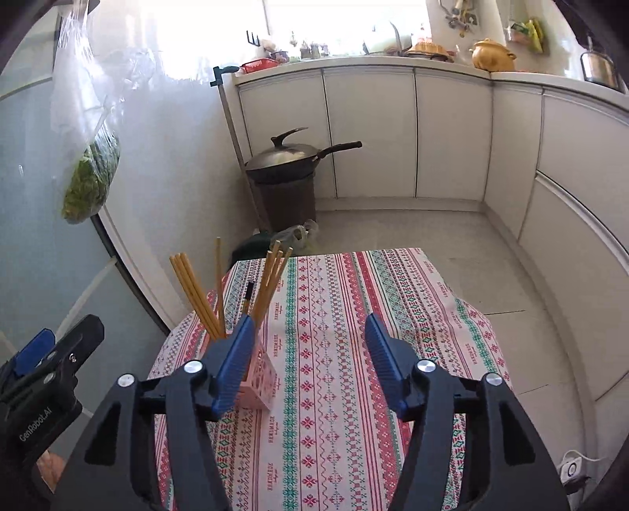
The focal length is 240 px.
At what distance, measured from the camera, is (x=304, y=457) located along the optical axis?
0.231 metres

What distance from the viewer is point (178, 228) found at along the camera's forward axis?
0.644 meters

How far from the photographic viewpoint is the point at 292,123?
98.3 cm

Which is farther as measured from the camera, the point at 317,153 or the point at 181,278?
the point at 317,153

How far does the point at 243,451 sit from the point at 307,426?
0.096m

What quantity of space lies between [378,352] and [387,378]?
0.015m

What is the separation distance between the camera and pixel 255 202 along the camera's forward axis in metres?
1.047

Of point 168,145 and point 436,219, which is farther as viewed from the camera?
point 436,219

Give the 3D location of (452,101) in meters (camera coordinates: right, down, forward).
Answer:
(0.636, -0.708, 0.770)

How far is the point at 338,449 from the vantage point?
0.769ft

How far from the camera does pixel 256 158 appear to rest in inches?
34.41

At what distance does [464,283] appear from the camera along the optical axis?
0.751m

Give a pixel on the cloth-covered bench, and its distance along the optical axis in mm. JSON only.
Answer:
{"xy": [354, 314], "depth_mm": 401}

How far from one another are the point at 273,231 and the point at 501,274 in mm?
1013

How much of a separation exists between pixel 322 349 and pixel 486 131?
3.923ft

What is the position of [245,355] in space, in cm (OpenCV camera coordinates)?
(-2.9, 4.3, 10.0)

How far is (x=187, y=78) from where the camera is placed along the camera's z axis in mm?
566

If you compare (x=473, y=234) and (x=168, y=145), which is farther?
(x=473, y=234)
